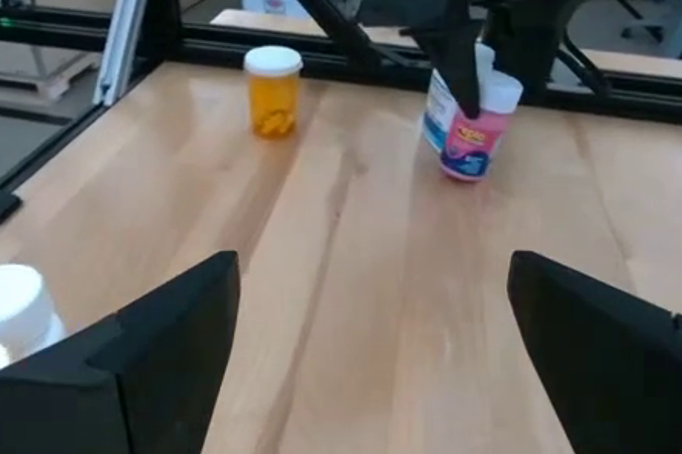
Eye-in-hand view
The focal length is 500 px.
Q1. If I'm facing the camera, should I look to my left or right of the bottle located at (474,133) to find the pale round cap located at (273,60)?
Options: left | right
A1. right

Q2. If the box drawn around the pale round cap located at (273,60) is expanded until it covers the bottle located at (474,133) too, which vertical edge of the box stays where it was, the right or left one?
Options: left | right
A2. left

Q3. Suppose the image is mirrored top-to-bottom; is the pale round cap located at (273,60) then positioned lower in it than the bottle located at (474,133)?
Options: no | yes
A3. yes

